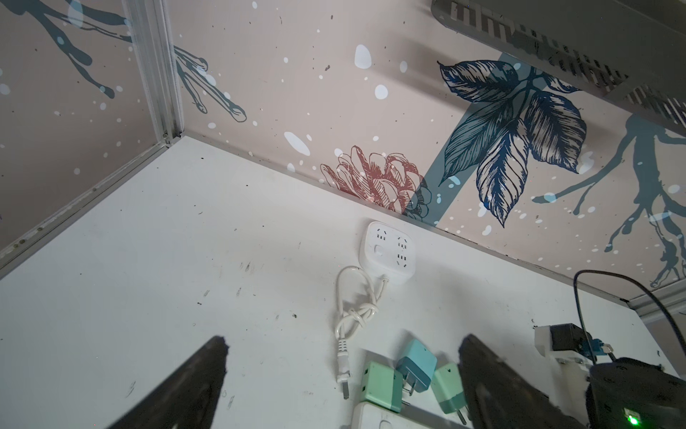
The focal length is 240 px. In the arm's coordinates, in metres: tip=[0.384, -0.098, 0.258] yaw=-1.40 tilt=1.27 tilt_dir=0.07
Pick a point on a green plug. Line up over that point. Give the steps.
Green plug: at (382, 380)
Going straight down, the gripper lands at: (266, 425)
Gap right in the picture ~ 0.128 m
Gap up in the picture ~ 0.040 m
Picture right, in the arm's axes = (cos(yaw), sin(yaw)) = (cos(-1.40), sin(-1.40)) = (0.170, -0.985)
Picture up, in the arm's axes = (-sin(yaw), cos(yaw)) = (0.985, 0.170)
Move = gap right * picture right + gap up * picture up = 0.128 * (0.170, -0.985) + 0.040 * (0.985, 0.170) = (0.061, -0.119) m
Target = tip + move = (0.384, -0.098) + (0.061, -0.119) = (0.445, -0.217) m
Distance to move = sqrt(0.061**2 + (-0.119)**2) = 0.134 m
Lined up already (within 0.02 m)? 0.134 >= 0.02, so no
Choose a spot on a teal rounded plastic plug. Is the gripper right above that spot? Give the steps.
Teal rounded plastic plug: at (446, 385)
Going straight down, the gripper lands at: (266, 425)
Gap right in the picture ~ 0.220 m
Gap up in the picture ~ 0.040 m
Picture right, in the arm's axes = (cos(yaw), sin(yaw)) = (cos(-1.40), sin(-1.40)) = (0.170, -0.985)
Picture up, in the arm's axes = (-sin(yaw), cos(yaw)) = (0.985, 0.170)
Move = gap right * picture right + gap up * picture up = 0.220 * (0.170, -0.985) + 0.040 * (0.985, 0.170) = (0.077, -0.210) m
Target = tip + move = (0.384, -0.098) + (0.077, -0.210) = (0.461, -0.308) m
Distance to move = sqrt(0.077**2 + (-0.210)**2) = 0.224 m
Lined up (within 0.02 m)? 0.224 >= 0.02, so no
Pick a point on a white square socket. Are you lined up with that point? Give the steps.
White square socket: at (387, 247)
Going straight down, the gripper lands at: (266, 425)
Gap right in the picture ~ 0.159 m
Gap up in the picture ~ 0.228 m
Picture right, in the arm's axes = (cos(yaw), sin(yaw)) = (cos(-1.40), sin(-1.40)) = (0.170, -0.985)
Picture up, in the arm's axes = (-sin(yaw), cos(yaw)) = (0.985, 0.170)
Move = gap right * picture right + gap up * picture up = 0.159 * (0.170, -0.985) + 0.228 * (0.985, 0.170) = (0.252, -0.118) m
Target = tip + move = (0.384, -0.098) + (0.252, -0.118) = (0.636, -0.216) m
Distance to move = sqrt(0.252**2 + (-0.118)**2) = 0.278 m
Lined up (within 0.02 m)? 0.278 >= 0.02, so no
